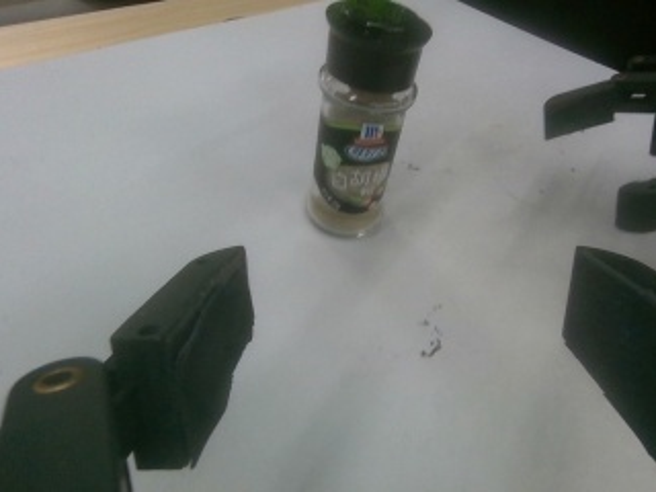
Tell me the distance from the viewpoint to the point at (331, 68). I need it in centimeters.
17.4 cm
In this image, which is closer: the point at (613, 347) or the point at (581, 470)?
the point at (613, 347)
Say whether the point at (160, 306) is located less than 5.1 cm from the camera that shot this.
no
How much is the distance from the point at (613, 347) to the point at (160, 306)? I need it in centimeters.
8.0 cm
